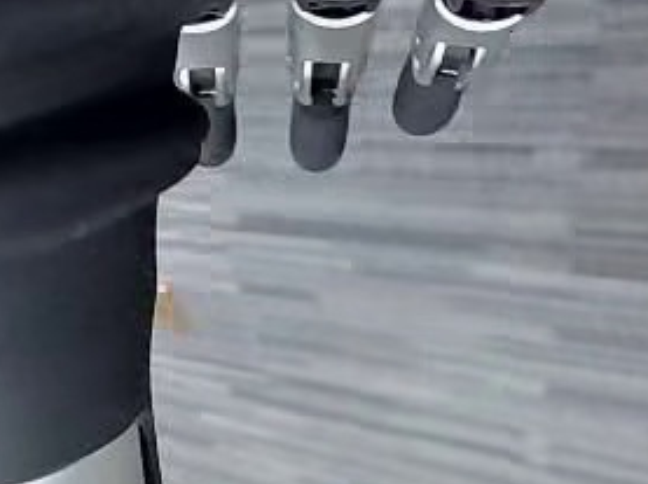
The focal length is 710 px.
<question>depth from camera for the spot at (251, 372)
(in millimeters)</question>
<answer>Approximately 1272 millimeters.</answer>
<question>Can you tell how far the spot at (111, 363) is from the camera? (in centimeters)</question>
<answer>Approximately 7.6 centimeters.</answer>
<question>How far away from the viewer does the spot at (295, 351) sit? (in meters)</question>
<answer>Approximately 1.189 meters.</answer>
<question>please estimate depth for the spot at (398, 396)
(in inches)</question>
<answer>Approximately 46.2 inches.</answer>
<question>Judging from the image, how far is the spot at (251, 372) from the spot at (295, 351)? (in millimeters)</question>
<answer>Approximately 129 millimeters.</answer>
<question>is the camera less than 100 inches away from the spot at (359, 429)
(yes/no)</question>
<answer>Yes.</answer>
